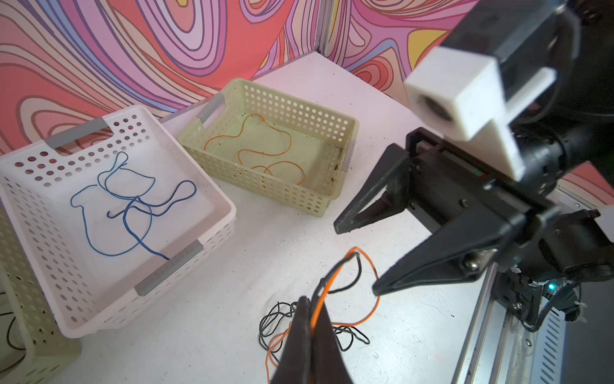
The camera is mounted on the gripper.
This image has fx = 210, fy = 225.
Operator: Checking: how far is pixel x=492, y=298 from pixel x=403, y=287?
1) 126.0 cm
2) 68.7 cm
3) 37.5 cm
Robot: 3)
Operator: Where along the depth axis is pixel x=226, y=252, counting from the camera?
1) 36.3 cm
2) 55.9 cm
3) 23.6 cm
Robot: 1)
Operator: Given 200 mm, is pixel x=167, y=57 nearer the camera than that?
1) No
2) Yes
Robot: 1)
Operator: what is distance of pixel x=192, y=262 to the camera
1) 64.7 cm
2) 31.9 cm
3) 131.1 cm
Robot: 2)
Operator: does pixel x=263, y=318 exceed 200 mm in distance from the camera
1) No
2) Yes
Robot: 2)
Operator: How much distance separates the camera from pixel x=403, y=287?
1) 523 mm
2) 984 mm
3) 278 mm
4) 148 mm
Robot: 4)
